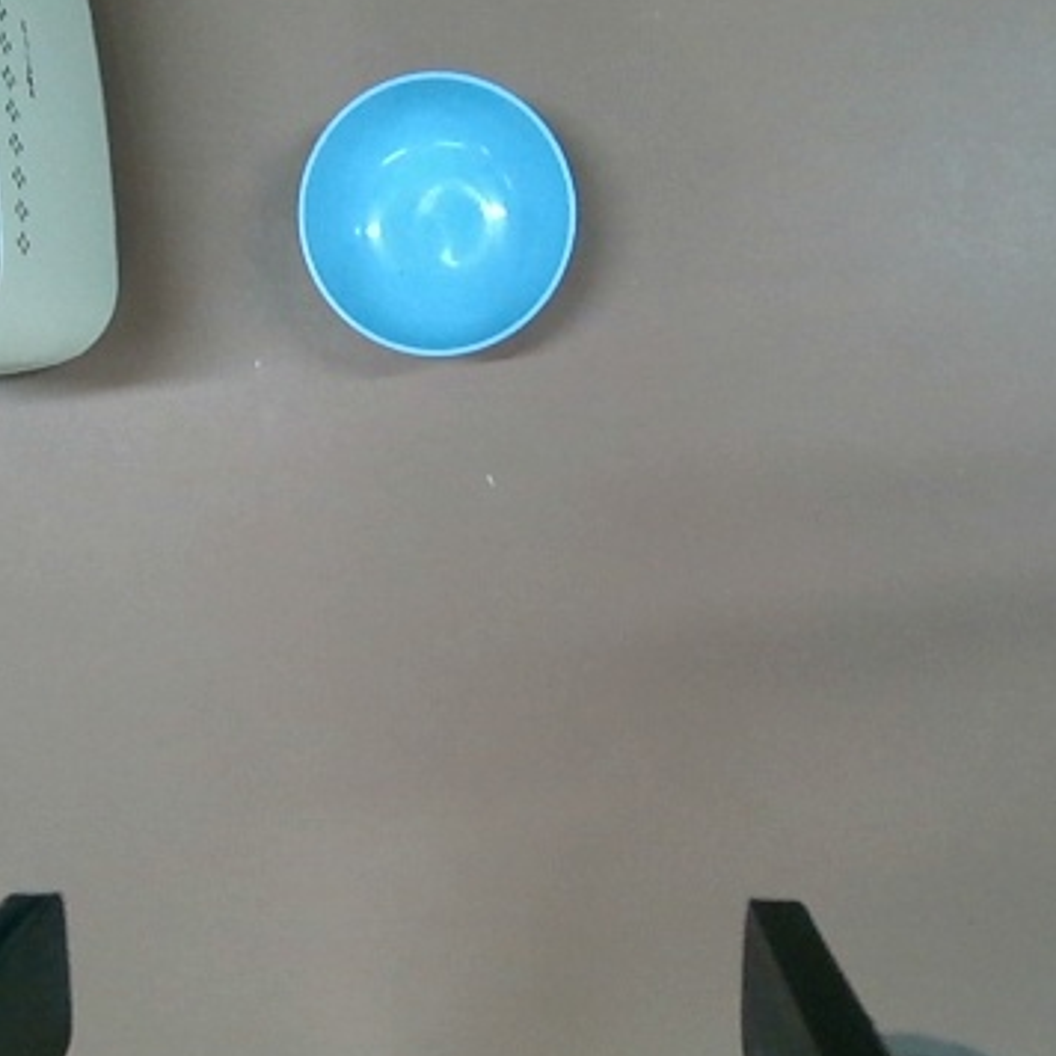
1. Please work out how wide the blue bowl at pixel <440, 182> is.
I'd estimate 134 millimetres.
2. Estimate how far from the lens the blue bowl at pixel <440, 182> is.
I'd say 579 millimetres.
